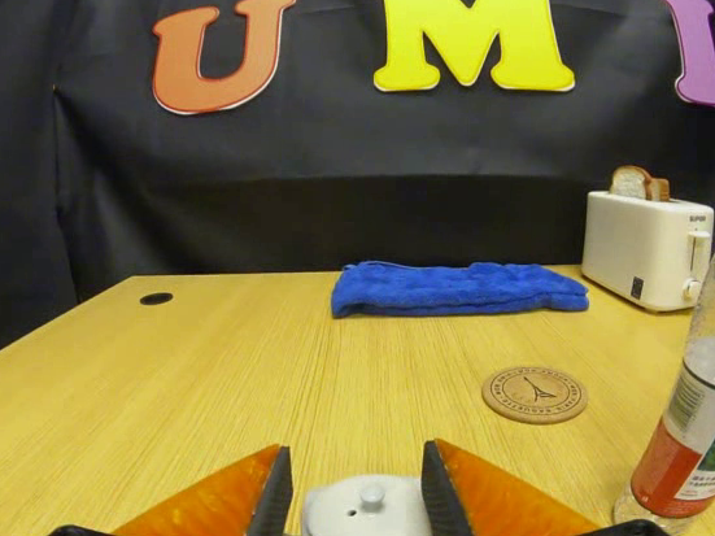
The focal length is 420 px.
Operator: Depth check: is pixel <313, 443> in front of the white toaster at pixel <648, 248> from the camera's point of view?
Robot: Yes.
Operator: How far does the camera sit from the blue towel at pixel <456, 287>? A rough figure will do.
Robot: Close to 0.52 metres.
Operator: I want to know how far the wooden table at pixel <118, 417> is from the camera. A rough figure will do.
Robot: It's 0.28 metres away.
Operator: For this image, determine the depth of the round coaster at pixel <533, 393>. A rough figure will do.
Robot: I'd say 0.29 metres.
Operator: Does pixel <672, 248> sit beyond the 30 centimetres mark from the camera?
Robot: Yes.
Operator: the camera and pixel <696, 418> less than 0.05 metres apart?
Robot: No.
